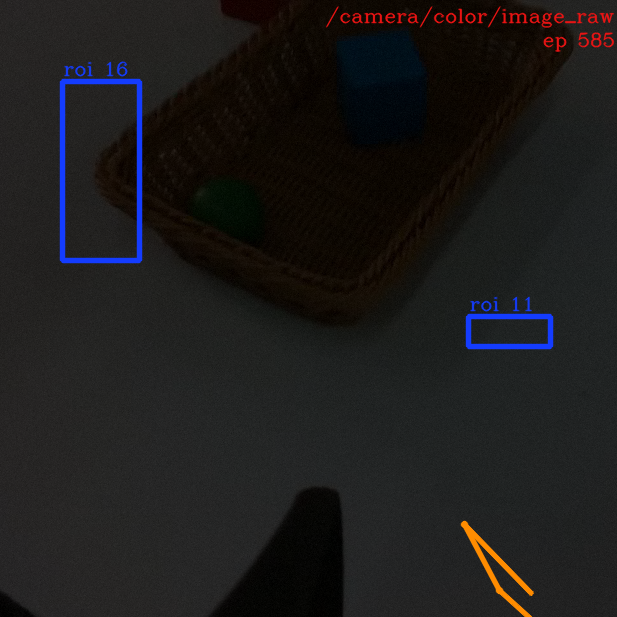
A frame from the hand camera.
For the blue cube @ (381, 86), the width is 58 mm.
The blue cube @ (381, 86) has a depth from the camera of 496 mm.
